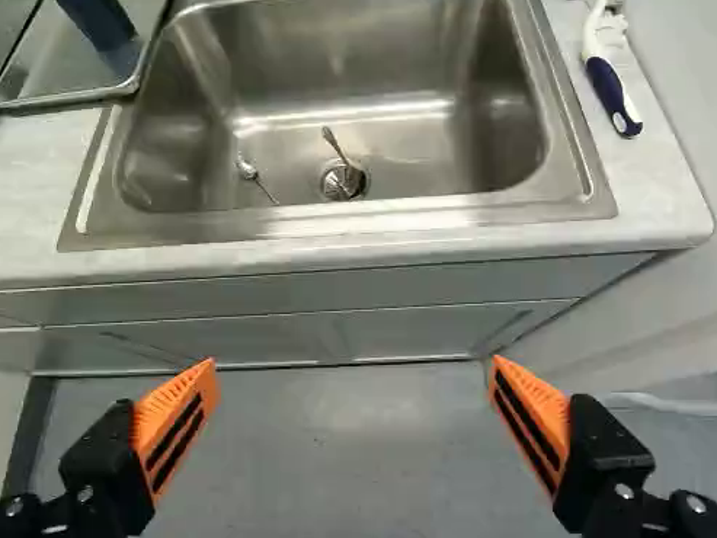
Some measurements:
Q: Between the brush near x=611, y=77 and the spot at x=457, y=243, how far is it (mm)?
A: 283 mm.
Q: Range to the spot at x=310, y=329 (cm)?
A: 65.8 cm.
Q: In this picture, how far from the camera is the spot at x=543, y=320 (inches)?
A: 26.5 in.
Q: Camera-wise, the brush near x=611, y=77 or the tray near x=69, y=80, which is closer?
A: The brush.
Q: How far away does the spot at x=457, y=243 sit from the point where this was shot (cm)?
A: 37.5 cm.
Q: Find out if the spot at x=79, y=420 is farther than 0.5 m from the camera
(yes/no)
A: Yes.
